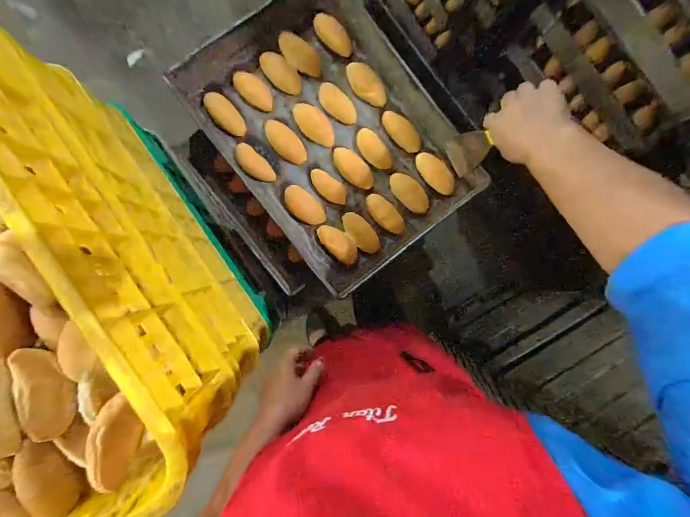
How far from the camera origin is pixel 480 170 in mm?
556

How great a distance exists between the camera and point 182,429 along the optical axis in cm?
27.6

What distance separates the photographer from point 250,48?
0.569m

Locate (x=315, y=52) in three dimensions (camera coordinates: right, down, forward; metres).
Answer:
(-0.058, -0.403, 0.596)

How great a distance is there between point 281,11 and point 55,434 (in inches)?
28.41

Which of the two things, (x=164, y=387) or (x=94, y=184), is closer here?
(x=164, y=387)

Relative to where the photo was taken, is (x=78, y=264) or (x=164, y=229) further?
(x=164, y=229)

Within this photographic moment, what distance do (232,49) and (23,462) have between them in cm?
65.9

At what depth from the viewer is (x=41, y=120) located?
357 millimetres

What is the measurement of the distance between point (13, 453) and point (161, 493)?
0.208m

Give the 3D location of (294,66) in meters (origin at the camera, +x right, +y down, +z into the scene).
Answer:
(-0.099, -0.373, 0.592)

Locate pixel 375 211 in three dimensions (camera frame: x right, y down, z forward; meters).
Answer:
(0.059, -0.091, 0.589)

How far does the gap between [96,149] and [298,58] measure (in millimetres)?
388

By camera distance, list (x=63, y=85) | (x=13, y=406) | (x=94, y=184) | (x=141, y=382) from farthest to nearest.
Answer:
(x=63, y=85) → (x=94, y=184) → (x=13, y=406) → (x=141, y=382)

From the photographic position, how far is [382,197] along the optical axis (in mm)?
597

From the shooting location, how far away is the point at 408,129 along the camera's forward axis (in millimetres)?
602

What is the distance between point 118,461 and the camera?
31.6 centimetres

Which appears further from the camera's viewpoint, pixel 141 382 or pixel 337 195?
pixel 337 195

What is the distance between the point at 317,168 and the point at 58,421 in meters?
0.515

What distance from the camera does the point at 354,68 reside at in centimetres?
58.7

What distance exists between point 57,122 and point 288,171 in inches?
13.02

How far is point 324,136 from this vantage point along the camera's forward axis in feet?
1.955

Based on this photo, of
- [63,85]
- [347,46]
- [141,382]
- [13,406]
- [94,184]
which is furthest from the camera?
[347,46]
